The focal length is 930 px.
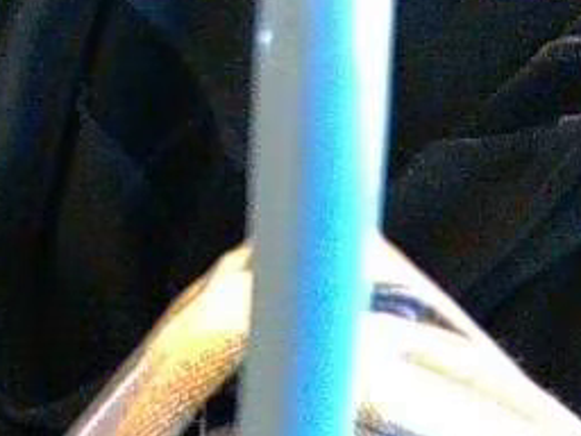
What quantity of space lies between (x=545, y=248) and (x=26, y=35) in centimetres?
20.9

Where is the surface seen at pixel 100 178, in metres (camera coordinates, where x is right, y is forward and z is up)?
(-0.077, 0.364, 0.016)

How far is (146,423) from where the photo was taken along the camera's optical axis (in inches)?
2.97

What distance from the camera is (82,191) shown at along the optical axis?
1.201 feet

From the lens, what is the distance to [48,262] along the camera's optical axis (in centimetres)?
37.5

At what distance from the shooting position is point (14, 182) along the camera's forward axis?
1.194ft

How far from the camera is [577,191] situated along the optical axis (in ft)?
0.905

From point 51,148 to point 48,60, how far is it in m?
0.035

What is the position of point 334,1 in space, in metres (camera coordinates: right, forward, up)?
(0.002, 0.052, 0.012)

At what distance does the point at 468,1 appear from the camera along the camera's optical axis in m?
0.308

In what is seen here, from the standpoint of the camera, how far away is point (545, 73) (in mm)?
288

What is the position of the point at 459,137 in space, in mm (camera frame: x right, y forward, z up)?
(53, 303, 26)

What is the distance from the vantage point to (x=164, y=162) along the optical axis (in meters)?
0.361

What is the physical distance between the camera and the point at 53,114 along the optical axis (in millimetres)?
363
